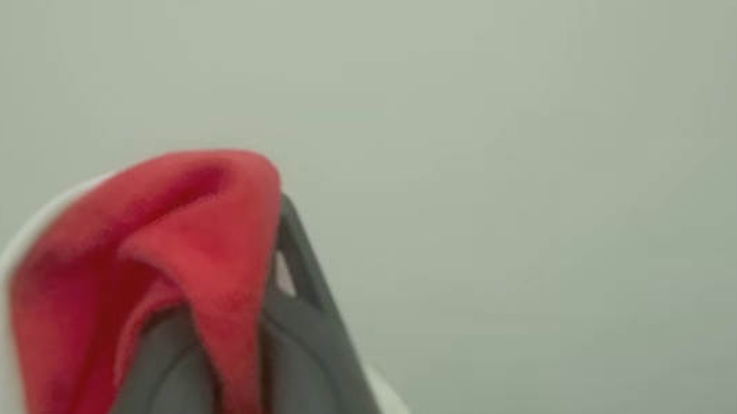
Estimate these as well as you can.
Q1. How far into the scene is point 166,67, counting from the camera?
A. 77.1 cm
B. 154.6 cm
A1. A.

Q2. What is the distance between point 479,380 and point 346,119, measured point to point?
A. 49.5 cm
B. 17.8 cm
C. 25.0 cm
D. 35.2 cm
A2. D.

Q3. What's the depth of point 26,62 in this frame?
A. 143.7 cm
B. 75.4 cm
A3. B.

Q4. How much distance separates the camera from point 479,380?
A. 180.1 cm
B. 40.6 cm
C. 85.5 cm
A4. C.

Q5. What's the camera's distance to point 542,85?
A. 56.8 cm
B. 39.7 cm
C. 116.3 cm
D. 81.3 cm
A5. D.

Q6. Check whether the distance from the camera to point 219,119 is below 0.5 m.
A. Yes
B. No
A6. B.

